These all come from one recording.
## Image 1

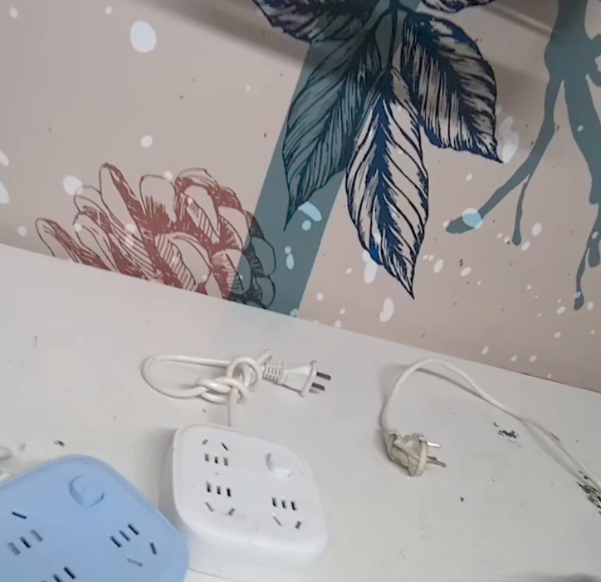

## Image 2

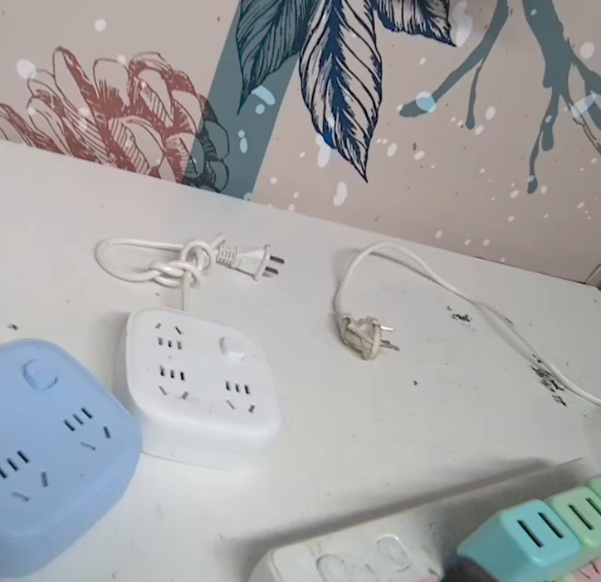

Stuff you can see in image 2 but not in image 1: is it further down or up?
down

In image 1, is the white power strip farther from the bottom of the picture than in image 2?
no

